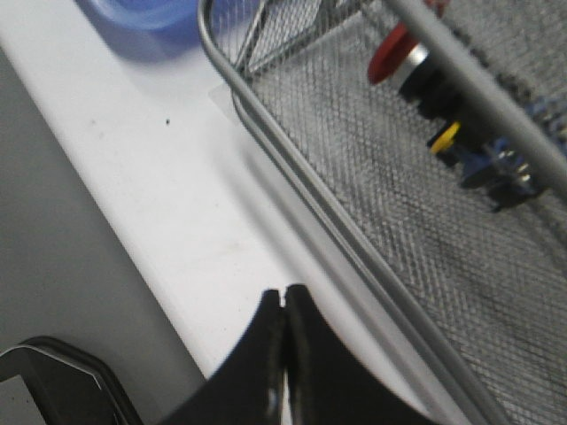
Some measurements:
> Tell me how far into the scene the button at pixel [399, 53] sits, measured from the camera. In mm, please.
approx. 162mm
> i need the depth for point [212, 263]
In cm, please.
approx. 25.1cm
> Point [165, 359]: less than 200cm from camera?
yes
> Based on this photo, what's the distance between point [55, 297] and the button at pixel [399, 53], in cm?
approx. 100.9cm
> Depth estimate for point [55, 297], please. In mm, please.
approx. 971mm
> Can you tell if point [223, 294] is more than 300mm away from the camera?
no
